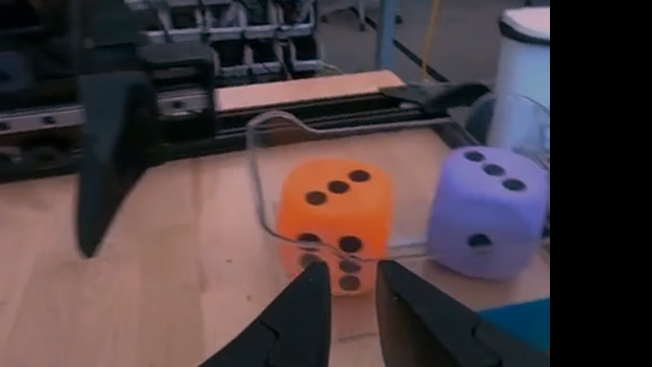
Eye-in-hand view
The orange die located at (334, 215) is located 20 cm from the end effector's fingertips.
